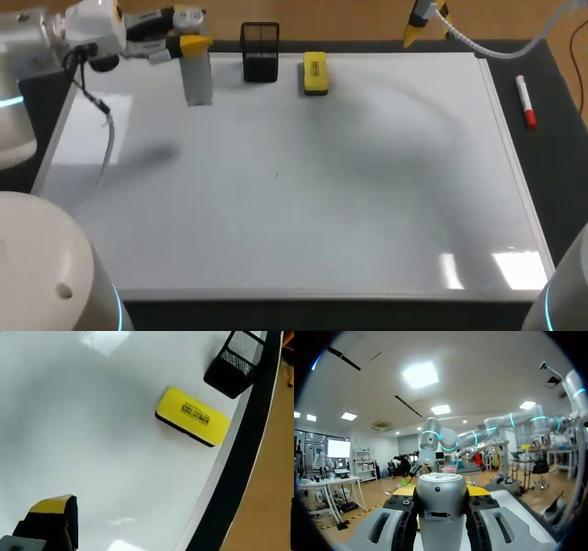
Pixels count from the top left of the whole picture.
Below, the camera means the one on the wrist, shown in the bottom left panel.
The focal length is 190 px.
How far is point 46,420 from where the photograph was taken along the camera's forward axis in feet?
0.900

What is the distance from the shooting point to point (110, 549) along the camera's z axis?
0.785ft

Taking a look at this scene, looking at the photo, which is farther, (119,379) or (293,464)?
(293,464)

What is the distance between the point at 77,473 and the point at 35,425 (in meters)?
0.106

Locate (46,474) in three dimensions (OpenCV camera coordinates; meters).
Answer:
(-0.154, 0.054, 0.256)

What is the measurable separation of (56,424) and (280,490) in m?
1.416

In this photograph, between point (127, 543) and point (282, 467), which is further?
point (282, 467)

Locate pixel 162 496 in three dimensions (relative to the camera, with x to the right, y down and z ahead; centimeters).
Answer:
(2.0, 7.9, 26.5)

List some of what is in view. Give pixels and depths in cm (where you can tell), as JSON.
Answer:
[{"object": "eraser", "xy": [193, 414], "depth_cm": 27.1}, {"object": "holder", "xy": [236, 360]}]

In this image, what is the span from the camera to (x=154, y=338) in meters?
0.329

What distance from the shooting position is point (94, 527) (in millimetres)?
245

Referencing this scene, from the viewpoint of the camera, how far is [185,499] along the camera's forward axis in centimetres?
26.6

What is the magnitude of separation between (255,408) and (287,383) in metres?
1.539

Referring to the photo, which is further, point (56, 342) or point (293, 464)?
point (293, 464)

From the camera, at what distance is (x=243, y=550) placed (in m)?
0.978

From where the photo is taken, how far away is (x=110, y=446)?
275mm

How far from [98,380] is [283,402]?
5.193 feet

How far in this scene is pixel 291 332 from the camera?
111.3 centimetres
